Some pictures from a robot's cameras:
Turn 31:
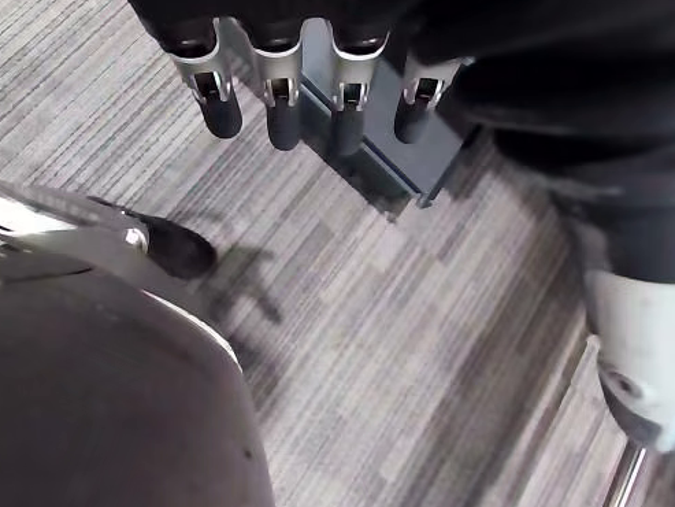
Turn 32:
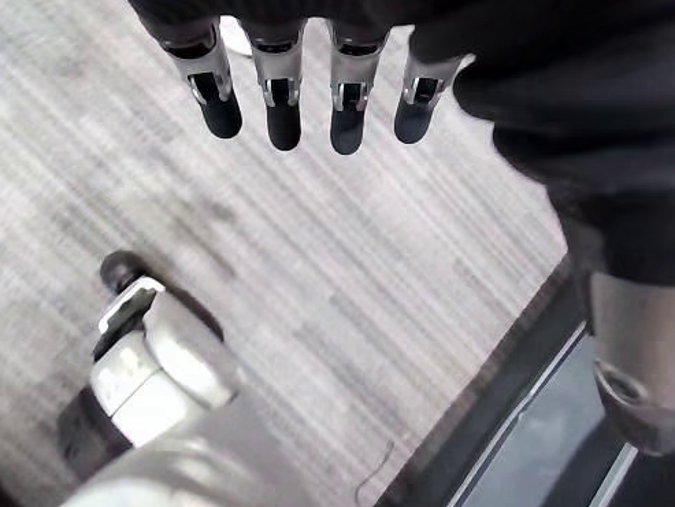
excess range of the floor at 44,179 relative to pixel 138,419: 21.6 centimetres
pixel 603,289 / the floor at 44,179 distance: 59.6 centimetres
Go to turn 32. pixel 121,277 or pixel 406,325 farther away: pixel 406,325
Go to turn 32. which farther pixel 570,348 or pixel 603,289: pixel 570,348
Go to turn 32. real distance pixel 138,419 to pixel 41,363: 30.3 centimetres
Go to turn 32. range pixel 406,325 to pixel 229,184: 32.8 centimetres
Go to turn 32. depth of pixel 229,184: 56.9 centimetres
